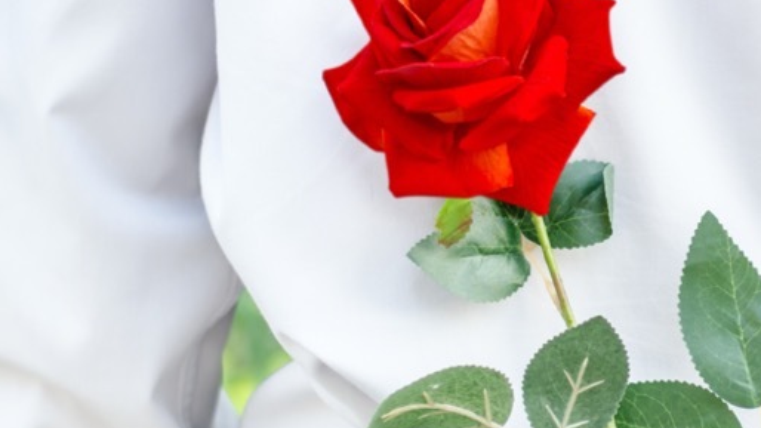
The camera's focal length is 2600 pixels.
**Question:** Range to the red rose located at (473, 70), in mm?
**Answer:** 947 millimeters

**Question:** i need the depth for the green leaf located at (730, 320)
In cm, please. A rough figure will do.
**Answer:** 96 centimeters

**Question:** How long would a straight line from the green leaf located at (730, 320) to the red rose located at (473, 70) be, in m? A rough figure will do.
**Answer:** 0.13 meters

